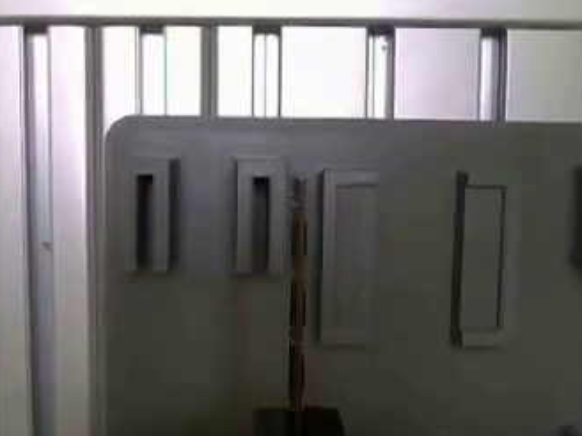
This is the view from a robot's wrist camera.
Question: How far do you reckon the surface at column 565, row 426 is from the surface at column 45, row 84? Report lengths in meters.
Answer: approx. 0.219 m

Question: How far do you reckon the surface at column 314, row 55 is from the surface at column 231, row 103? Report lengths in meters.
Answer: approx. 0.033 m

Question: How far do you reckon the surface at column 451, row 396 is from the surface at column 304, row 7? Report lengths in meters.
Answer: approx. 0.144 m

Question: How far from the camera would you say the surface at column 451, row 396 is? Report lengths in meters.
Answer: approx. 0.249 m

